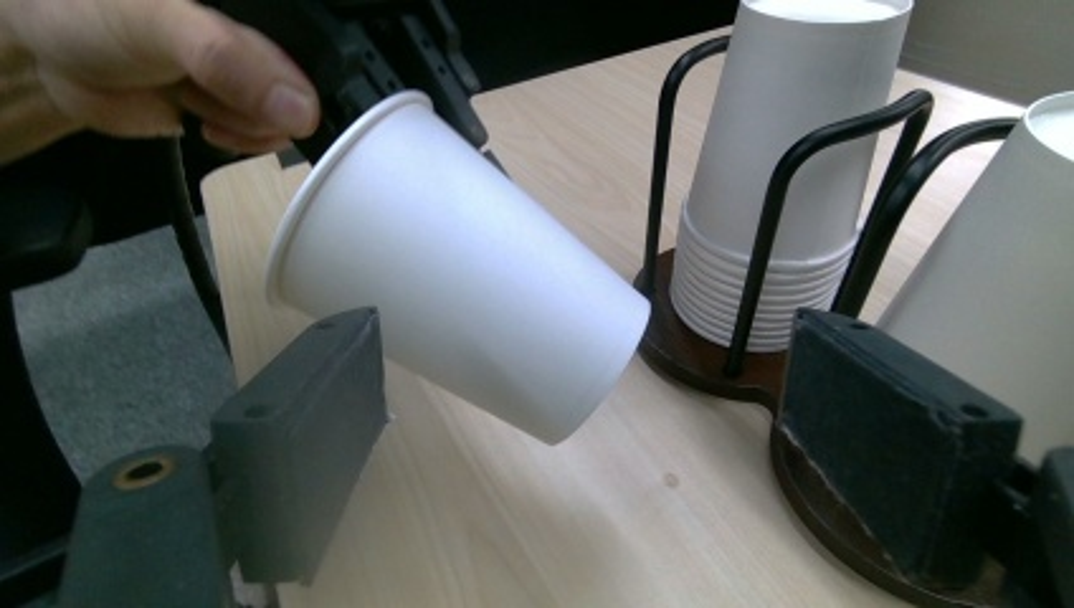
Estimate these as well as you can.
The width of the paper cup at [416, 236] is 61mm.
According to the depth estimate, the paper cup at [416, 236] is 142mm from the camera.
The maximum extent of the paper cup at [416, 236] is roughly 97mm.
